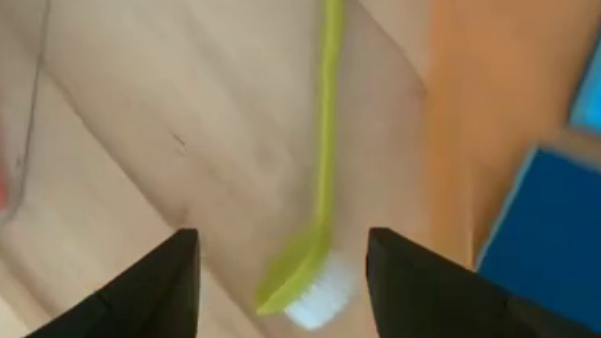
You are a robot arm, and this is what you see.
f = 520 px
[request] Is a left pan the correct fix for the blue sponge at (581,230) being off-centre?
[reply] no
[request] Drag the blue sponge horizontally toward the nearest side edge of the frame. Which of its sides is at the front, right or left?
[reply] right
